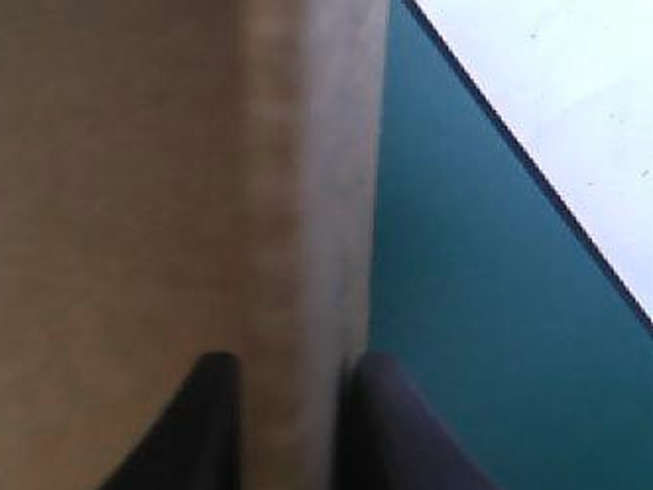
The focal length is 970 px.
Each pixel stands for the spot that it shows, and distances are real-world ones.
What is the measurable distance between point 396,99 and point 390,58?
1.1 cm

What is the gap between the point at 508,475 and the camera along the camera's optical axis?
261 millimetres

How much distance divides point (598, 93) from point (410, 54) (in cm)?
8.6

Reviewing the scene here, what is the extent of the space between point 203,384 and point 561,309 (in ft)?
0.54

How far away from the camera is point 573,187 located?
1.006ft

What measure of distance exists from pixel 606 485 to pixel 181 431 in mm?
191

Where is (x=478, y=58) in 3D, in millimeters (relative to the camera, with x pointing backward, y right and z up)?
(-304, 48, 59)

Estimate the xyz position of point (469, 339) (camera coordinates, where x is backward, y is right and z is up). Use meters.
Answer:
(-0.256, 0.037, -0.024)

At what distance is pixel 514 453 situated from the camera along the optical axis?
0.855 ft

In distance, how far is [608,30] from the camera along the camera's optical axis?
0.30 metres

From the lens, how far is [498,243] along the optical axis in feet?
0.83

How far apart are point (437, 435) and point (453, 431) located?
164mm

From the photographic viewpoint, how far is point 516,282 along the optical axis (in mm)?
255

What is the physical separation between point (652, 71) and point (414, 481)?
245 mm

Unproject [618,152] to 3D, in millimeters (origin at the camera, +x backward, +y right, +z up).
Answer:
(-307, 91, 29)

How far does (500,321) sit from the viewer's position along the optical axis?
0.26 metres

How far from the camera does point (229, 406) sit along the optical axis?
104 mm

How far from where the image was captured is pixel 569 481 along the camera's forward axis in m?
0.26
